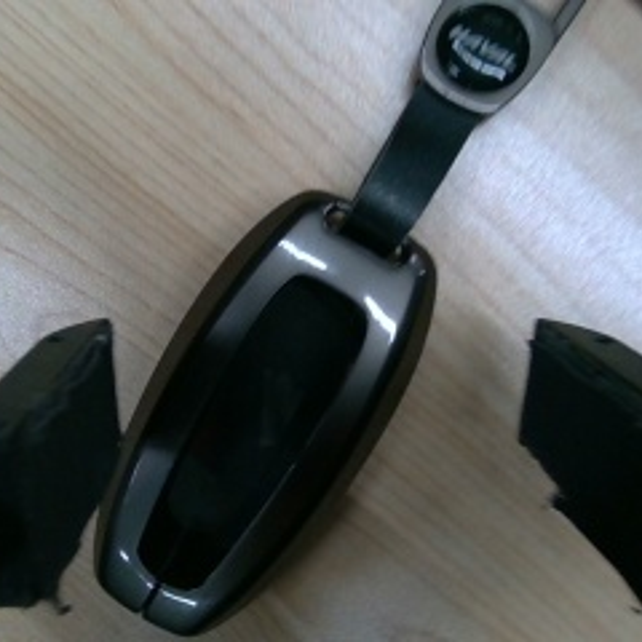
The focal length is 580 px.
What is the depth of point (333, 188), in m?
0.113
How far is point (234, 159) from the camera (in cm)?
11.5
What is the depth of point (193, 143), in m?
0.115
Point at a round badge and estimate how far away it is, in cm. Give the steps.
Pixel: (485, 44)
Opposite edges: (437, 48), (528, 48)
Size in the image = 528 − 437 = 91 px
Real size ≈ 1.5 cm
Depth = focal length × real size / size in the image = 580 × 1.5 / 91 = 9.6 cm
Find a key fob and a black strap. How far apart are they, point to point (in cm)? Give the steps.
Key fob: at (292, 354), depth ≈ 10.4 cm
Black strap: at (434, 127), depth ≈ 10.1 cm
Difference in the image plane ≈ 4.7 cm
Depth difference = 10.4 − 10.1 = 0.3 cm
Distance = √(difference in the image plane² + depth difference²) = √(4.7² + 0.3²) = 4.7 cm
